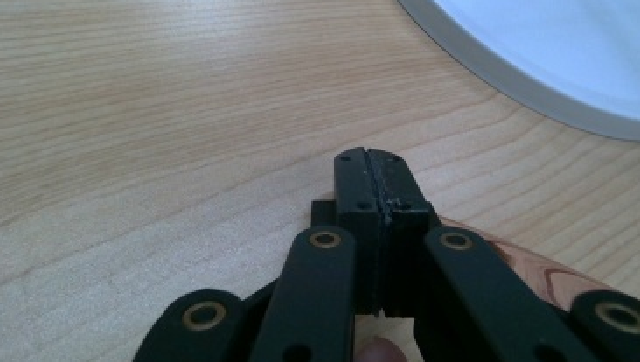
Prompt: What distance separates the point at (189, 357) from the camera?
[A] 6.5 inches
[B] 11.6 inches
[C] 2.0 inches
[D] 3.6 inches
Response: C

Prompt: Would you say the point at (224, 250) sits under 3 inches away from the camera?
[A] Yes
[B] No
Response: B

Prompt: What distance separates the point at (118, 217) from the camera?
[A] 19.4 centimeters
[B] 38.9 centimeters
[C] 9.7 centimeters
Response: C

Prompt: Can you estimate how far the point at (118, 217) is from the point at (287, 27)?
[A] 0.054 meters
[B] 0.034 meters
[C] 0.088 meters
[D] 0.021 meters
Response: C

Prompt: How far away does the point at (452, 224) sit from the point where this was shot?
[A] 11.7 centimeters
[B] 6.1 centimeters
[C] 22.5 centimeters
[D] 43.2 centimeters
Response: A

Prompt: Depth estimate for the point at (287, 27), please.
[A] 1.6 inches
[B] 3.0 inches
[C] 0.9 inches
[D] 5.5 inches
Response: D

